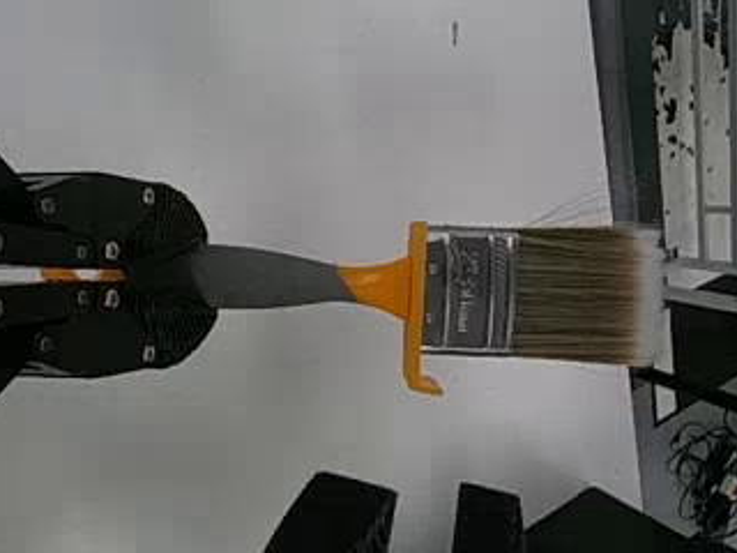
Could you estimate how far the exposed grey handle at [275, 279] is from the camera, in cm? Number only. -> 18
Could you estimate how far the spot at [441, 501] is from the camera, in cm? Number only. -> 43
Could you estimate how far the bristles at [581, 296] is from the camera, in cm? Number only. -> 18
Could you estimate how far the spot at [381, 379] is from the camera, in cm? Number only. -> 38
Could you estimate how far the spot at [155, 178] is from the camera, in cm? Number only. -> 30
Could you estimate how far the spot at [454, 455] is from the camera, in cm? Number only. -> 42
